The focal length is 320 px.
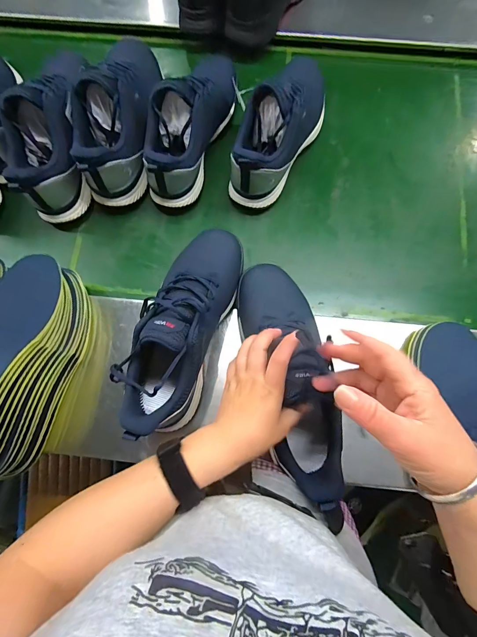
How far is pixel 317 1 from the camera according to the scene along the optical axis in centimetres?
66.0

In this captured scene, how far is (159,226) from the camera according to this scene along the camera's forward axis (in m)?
0.570

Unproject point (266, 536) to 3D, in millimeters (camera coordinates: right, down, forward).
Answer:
(22, 175, 256)

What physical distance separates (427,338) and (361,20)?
70.7 centimetres

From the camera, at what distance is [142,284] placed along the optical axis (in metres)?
0.541

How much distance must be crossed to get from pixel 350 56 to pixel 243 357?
26.18 inches

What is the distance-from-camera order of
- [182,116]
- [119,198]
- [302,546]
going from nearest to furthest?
[302,546]
[182,116]
[119,198]

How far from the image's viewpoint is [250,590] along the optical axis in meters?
0.187

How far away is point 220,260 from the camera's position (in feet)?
1.481

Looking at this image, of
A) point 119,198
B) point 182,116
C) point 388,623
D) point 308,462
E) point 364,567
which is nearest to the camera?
point 388,623

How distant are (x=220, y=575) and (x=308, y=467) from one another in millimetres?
252

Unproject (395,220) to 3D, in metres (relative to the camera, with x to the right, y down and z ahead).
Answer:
(0.267, -0.167, 0.540)

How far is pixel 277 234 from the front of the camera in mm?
555

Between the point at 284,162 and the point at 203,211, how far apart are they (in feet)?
0.532

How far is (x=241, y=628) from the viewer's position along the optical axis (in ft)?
0.550

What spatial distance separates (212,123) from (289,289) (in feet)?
1.079

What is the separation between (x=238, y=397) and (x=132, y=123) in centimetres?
45.2

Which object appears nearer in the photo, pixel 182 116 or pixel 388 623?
pixel 388 623

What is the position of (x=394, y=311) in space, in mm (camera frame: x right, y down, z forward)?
(255, -12, 520)

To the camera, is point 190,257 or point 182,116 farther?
point 182,116

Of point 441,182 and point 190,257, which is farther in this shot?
point 441,182

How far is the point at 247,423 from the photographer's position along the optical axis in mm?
308

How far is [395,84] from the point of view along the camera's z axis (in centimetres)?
60.8
